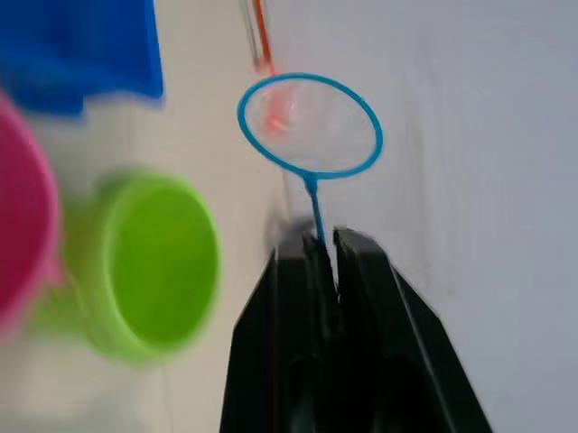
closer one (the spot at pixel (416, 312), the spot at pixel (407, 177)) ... The spot at pixel (416, 312).
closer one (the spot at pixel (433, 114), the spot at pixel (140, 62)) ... The spot at pixel (140, 62).
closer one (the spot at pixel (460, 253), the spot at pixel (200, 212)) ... The spot at pixel (200, 212).
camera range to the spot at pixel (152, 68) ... 9 inches.
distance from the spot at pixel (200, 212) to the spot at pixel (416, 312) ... 7 inches.
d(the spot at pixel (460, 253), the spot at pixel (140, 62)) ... 22 inches.
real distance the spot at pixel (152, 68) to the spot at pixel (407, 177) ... 19 inches.
